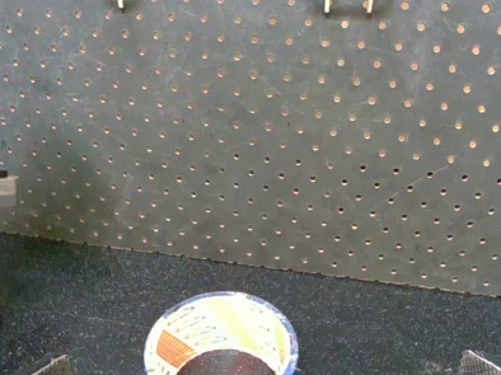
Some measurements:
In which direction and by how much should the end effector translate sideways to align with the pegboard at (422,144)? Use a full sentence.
Measured sideways from the fingers, the position of the pegboard at (422,144) is 9.9 centimetres right.
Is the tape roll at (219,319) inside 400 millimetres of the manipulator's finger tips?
yes
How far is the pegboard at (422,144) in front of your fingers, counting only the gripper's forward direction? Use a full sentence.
The gripper's remaining advance to be level with the pegboard at (422,144) is 23.3 centimetres.
